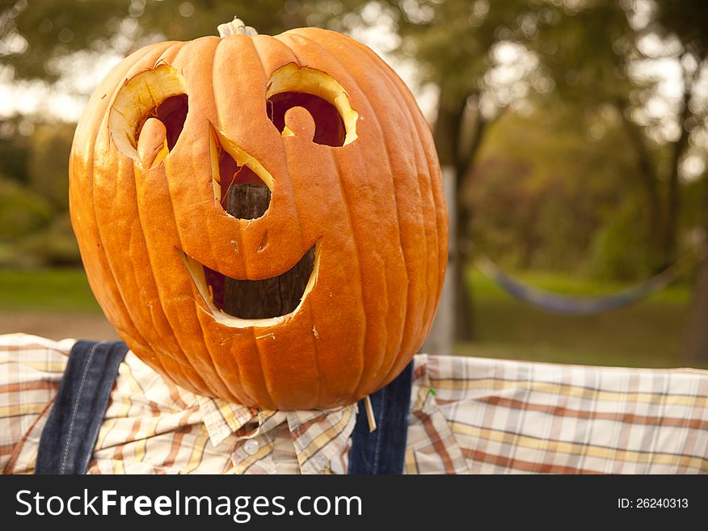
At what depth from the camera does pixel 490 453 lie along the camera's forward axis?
1575mm

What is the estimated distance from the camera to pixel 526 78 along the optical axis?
7102 mm

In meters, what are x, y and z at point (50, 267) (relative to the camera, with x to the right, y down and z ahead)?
(-6.54, 0.05, 14.48)

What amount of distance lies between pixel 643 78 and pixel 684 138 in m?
3.14

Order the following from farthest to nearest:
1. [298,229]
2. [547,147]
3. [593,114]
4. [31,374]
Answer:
[547,147]
[593,114]
[31,374]
[298,229]

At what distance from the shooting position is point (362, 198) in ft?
4.00

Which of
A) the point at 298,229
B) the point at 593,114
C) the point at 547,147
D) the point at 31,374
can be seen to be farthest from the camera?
the point at 547,147

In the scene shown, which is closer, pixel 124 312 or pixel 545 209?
pixel 124 312

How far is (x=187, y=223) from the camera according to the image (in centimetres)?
118

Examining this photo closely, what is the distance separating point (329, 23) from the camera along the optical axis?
21.8ft

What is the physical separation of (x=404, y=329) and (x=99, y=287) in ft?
2.01

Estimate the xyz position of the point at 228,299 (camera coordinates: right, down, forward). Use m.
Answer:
(-0.26, 0.07, 1.40)

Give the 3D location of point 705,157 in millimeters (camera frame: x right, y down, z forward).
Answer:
(6200, -1912, 11875)

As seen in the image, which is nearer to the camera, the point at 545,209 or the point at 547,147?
the point at 547,147

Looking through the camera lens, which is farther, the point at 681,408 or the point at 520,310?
the point at 520,310

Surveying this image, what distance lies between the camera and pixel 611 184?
1759 centimetres

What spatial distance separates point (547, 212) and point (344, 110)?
1931 cm

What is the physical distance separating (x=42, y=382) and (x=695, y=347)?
22.9 ft

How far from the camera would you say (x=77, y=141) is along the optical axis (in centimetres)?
135

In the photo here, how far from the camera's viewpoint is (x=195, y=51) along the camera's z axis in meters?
1.31

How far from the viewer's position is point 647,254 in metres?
14.0

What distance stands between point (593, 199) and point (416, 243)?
1872 cm

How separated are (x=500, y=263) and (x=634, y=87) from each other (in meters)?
12.2
